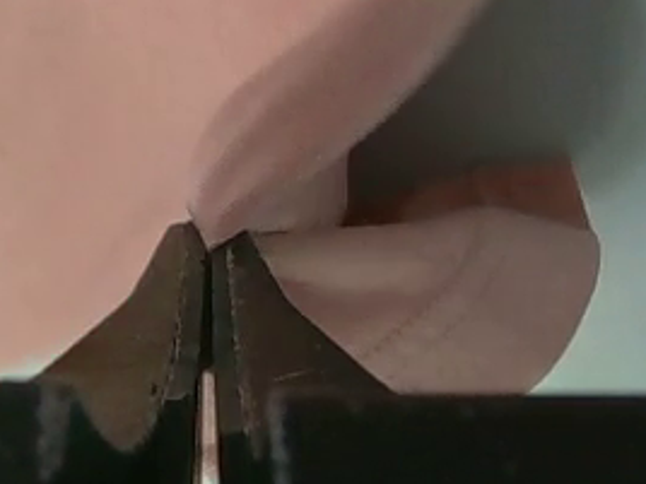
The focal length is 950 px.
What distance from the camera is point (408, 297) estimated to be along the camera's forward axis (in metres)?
0.20

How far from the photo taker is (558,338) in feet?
0.76

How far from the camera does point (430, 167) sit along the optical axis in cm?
27.3

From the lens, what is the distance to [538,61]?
0.24 m

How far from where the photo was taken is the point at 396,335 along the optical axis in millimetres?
193

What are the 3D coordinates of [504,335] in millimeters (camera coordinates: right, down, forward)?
(39, 19, 216)

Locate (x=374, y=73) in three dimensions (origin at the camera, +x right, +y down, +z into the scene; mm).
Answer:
(10, -34, 184)

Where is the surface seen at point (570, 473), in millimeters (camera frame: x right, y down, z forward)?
(9, 9, 39)

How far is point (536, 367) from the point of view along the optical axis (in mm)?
227

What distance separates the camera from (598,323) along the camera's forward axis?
26.3 centimetres

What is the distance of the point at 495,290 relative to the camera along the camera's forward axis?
21.3 centimetres

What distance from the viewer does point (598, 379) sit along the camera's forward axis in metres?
0.27
